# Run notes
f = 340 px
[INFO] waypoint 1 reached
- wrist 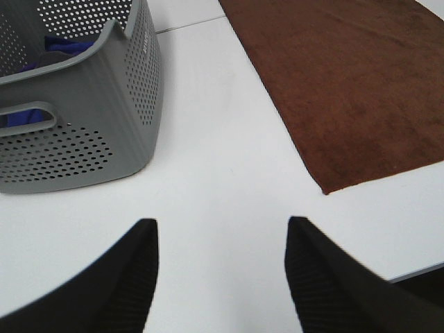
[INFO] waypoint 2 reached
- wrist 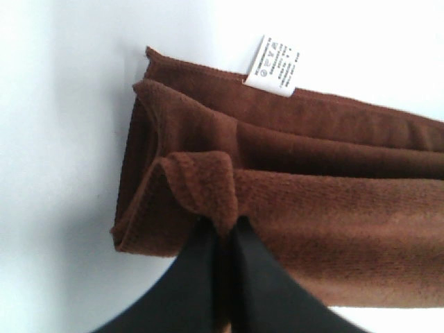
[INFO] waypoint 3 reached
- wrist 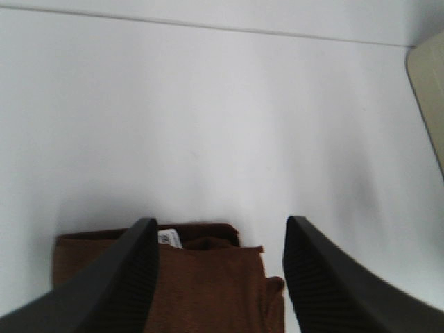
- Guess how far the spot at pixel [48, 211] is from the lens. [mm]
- About 261 mm
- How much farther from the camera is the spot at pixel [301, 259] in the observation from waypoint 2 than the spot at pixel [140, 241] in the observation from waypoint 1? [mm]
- 33 mm
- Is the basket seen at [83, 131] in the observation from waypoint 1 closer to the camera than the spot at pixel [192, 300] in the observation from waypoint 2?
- No
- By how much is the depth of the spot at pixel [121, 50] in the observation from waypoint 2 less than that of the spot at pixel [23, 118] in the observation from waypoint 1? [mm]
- 198 mm
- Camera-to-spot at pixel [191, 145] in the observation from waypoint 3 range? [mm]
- About 316 mm
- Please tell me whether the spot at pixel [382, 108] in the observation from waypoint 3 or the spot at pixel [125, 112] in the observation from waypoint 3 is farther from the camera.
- The spot at pixel [382, 108] in the observation from waypoint 3
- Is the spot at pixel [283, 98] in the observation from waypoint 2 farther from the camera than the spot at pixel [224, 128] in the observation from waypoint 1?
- No
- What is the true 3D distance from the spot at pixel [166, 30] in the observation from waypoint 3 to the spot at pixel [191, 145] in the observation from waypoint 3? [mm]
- About 110 mm
